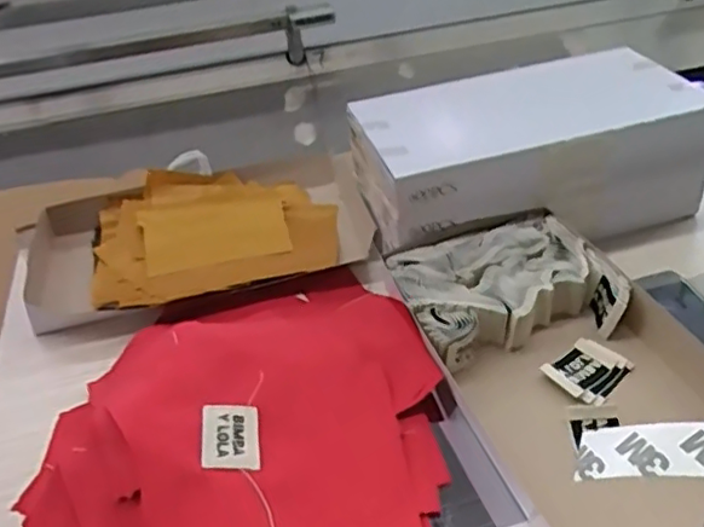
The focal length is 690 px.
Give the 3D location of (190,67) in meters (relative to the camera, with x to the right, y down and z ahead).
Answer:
(-0.262, -0.320, 1.116)

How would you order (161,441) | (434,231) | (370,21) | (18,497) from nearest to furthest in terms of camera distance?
(161,441)
(18,497)
(434,231)
(370,21)

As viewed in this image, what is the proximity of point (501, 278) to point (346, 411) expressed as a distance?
16.8 cm

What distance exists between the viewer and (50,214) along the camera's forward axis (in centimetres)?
71.3

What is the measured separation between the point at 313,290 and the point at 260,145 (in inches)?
19.06

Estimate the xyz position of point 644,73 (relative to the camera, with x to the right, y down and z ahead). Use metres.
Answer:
(0.289, -0.189, 0.667)

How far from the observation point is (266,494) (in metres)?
0.401

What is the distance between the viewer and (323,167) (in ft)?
2.481

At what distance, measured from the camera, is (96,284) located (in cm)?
64.8

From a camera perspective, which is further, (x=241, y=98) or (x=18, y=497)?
(x=241, y=98)

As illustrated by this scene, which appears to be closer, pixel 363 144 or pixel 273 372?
pixel 273 372

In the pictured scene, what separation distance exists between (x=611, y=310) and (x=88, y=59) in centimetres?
87.7

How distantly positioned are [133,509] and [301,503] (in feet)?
0.327

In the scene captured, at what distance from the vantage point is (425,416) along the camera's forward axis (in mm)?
483

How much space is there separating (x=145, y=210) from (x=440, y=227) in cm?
31.4

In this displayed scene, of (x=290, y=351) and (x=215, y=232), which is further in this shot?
(x=215, y=232)

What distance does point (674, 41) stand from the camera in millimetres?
1271

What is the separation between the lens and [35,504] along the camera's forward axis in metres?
0.474

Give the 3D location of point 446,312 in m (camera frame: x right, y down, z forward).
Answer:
(0.072, 0.037, 0.519)

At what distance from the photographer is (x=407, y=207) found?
0.574 m

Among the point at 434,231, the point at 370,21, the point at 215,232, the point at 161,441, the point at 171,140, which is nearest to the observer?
the point at 161,441

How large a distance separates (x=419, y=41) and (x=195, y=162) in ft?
1.851

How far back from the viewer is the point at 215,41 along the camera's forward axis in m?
1.111
